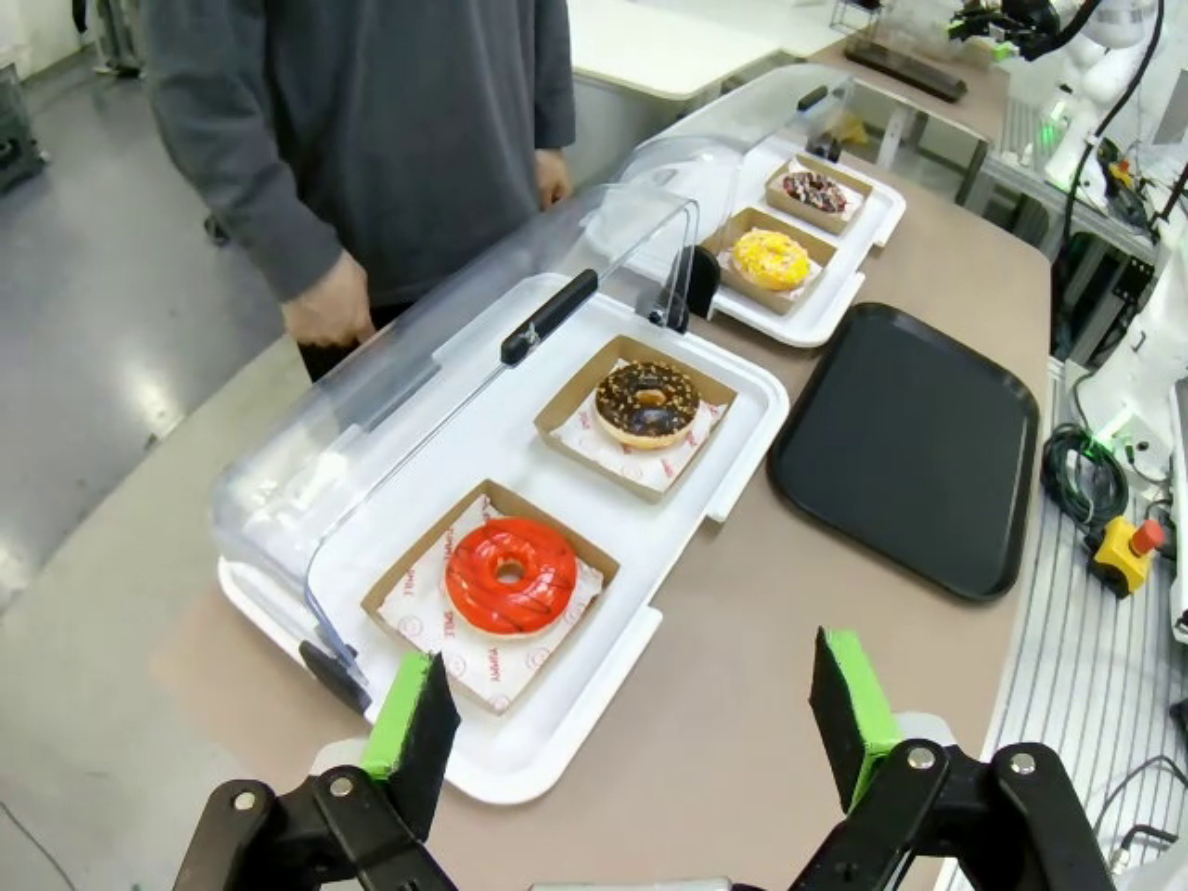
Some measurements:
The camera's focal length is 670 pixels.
**What is the Euclidean distance between the red donut at (513, 570) and the white tray at (505, 761) in millimetres? Digits only.**
143

**From this photo, how wide is the red donut in millimetres? Digits only.**
93

**From the camera, how far is the small brown cardboard tray at (826, 221) in millimetres? Digits only.**
832

